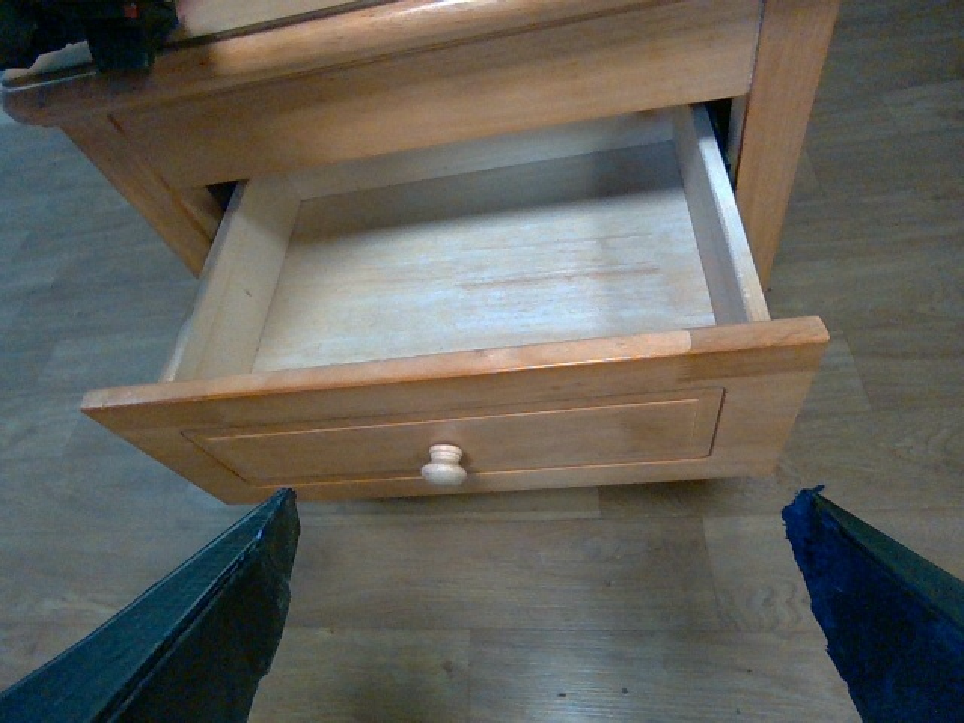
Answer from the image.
1. left or right to line up w/ the pulled-out drawer seen at (451, 371)?
[1] right
[2] left
2
2. What forward distance along the tool axis separates the fingertips from the pulled-out drawer seen at (451, 371)?
[1] 3.1 inches
[2] 6.2 inches
[3] 12.3 inches
2
